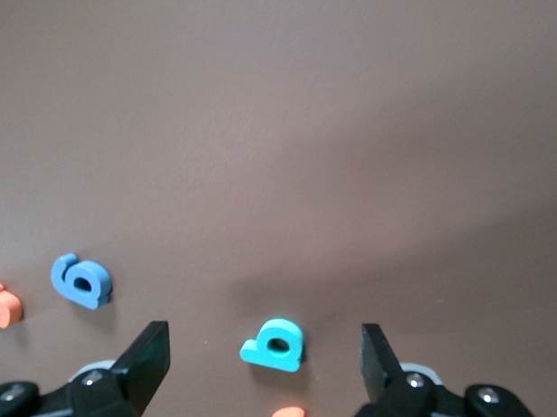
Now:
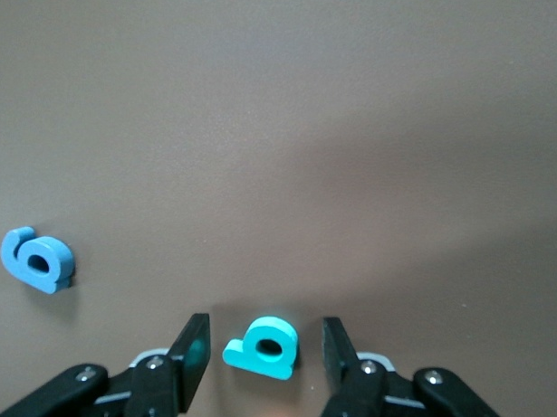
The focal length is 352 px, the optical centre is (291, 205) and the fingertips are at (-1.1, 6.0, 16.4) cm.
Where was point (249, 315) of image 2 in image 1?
[260, 318]
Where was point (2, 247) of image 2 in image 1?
[52, 272]
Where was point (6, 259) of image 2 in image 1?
[56, 282]
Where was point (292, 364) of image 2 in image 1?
[298, 358]
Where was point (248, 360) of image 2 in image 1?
[261, 357]
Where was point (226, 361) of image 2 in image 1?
[243, 359]
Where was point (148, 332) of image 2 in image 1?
[177, 337]
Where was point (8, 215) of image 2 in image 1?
[54, 244]
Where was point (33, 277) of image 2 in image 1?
[78, 296]
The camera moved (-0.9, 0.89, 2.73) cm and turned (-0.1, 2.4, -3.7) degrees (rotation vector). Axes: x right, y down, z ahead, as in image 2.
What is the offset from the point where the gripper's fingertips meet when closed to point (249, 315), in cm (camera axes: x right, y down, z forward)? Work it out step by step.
Same point in image 1: (260, 318)
Lens distortion: small
With the camera's turn undone = (260, 318) rotated by (0.1, -2.4, 3.7) degrees = (238, 315)
Parallax in x = 238 - 249 = -11 px
Pixels from centre = 238 - 291 = -53 px
Depth = (focal length * move right - pixels from centre * move ahead) / parallax = (352 * (-0.9) - (-53) * 2.73) / (-11) = (-316.8 - (-144.69)) / (-11) = -172.11 / (-11) = 15.6 cm
Right of the camera = (x - centre x) * depth / focal length = (249 - 291) * 15.6 / 352 = -1.9 cm
Down from the camera = (y - centre y) * depth / focal length = (315 - 205) * 15.6 / 352 = 4.9 cm
Offset = (right, down, depth) - fingertips = (-1.9, 4.9, 15.6) - (-1.1, 6.0, 16.4) = (-0.8, -1.1, -0.8) cm
If I closed now, would that point be between the fingertips? maybe
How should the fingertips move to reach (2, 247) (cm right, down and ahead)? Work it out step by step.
Same point in image 1: (52, 272)
Lens distortion: small
With the camera's turn undone = (52, 272) rotated by (0.1, -2.4, 3.7) degrees = (26, 257)
Parallax in x = 26 - 2 = 24 px
Pixels from centre = 26 - 291 = -265 px
Depth = (focal length * move right - pixels from centre * move ahead) / parallax = (352 * (-0.9) - (-265) * 2.73) / 24 = (-316.8 - (-723.45)) / 24 = 406.65 / 24 = 16.9 cm
Right of the camera ≈ -14.1 cm
Down from the camera ≈ 2.0 cm
Offset = (right, down, depth) - fingertips = (-14.1, 2.0, 16.9) - (-1.1, 6.0, 16.4) = (-13.0, -4.0, 0.5) cm
If I closed now, would that point be between the fingertips? no
